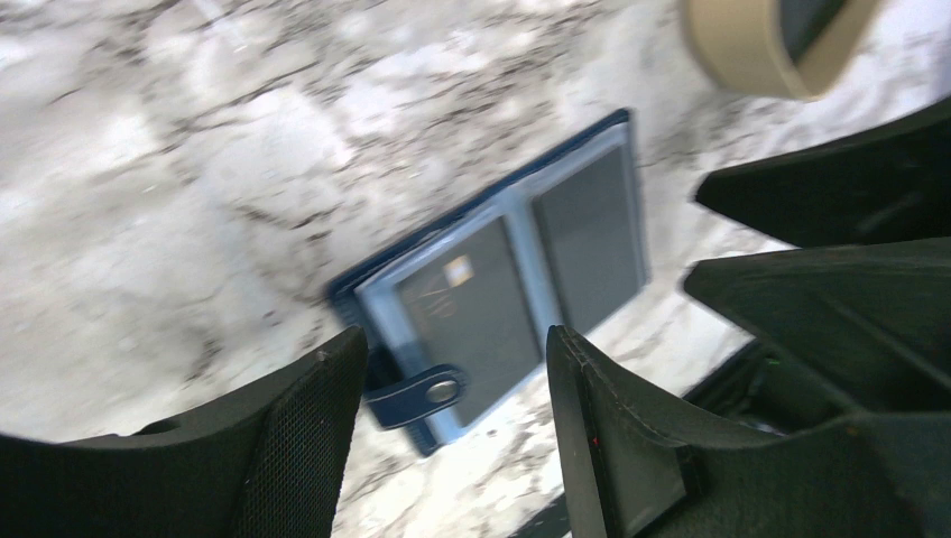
For the navy card holder seen at x=526, y=262 to line up with the gripper, a person would need to move it in this view to the left.
The navy card holder seen at x=526, y=262 reaches the dark grey card seen at x=460, y=294 after moving, by the camera's directions, 28 mm left, 13 mm down and 15 mm back.
